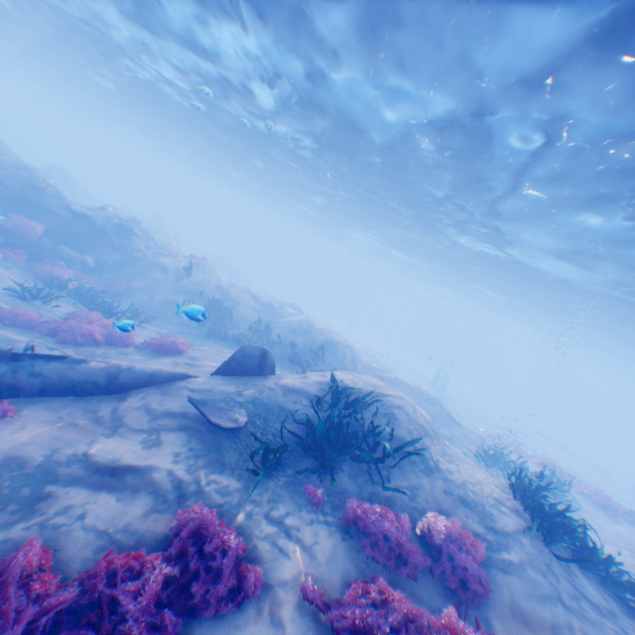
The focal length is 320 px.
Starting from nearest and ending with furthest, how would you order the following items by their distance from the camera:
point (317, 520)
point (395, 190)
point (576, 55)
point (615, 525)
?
point (317, 520) < point (576, 55) < point (615, 525) < point (395, 190)

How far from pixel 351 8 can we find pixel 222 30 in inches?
258

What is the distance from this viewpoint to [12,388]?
6.66 metres

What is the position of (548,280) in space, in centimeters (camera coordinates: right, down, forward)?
(1676, -270, 2306)

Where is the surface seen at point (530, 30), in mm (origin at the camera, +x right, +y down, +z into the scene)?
(4993, -6739, 7449)

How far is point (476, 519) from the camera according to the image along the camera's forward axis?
6.73 m

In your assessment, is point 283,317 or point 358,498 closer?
point 358,498

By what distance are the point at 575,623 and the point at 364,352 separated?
3494cm

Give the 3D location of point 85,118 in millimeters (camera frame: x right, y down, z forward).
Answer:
(-35116, -30153, 48125)

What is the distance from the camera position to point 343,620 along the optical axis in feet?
12.8

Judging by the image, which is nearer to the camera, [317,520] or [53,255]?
[317,520]

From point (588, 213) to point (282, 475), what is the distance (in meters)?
15.7

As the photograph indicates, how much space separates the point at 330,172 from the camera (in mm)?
22297

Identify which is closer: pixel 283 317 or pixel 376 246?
pixel 283 317

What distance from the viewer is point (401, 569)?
5105 mm

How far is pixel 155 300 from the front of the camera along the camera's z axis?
17516 millimetres

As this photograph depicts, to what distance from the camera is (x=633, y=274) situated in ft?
53.8

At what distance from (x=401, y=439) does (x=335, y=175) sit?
64.2 ft

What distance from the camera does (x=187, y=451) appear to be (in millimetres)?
5996

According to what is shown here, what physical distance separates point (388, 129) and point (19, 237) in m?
17.2

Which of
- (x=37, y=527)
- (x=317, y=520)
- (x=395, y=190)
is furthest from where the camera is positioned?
(x=395, y=190)

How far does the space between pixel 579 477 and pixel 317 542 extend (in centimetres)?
3083

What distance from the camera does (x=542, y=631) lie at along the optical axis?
5.07m
